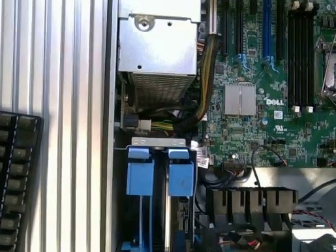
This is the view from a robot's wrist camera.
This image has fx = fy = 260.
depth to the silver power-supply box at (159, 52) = 21 centimeters.
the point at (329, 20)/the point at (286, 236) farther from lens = The point at (329, 20).
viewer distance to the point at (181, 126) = 28 centimeters.
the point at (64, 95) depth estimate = 36 centimeters.
